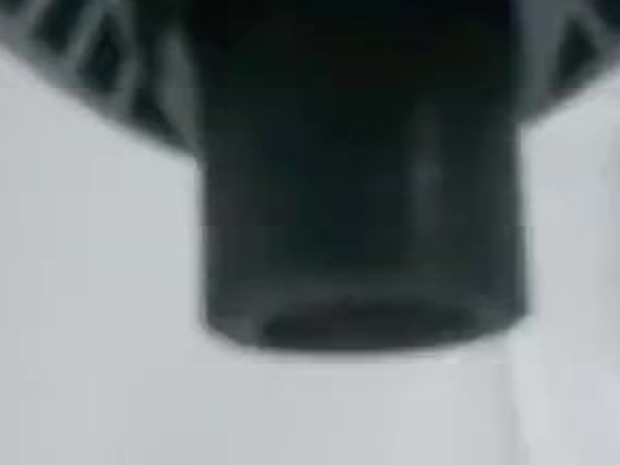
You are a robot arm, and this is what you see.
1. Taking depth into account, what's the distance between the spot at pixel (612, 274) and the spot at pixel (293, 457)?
3.3 inches
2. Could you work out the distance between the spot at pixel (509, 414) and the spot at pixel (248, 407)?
2.3 inches
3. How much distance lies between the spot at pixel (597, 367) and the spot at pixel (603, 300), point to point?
0.6 inches
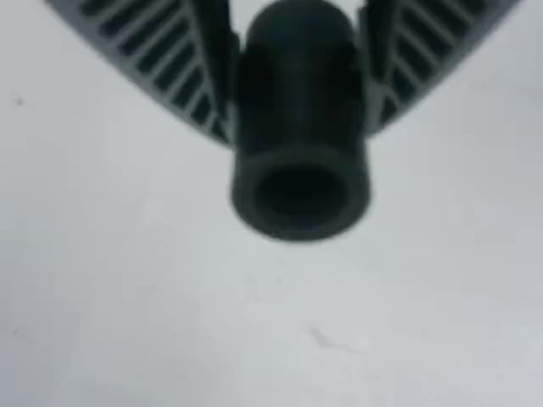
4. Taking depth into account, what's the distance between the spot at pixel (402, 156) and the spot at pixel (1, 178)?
8.4 inches
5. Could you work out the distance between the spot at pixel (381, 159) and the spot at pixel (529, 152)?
3.2 inches
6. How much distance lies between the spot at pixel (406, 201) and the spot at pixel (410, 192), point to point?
0.2 inches
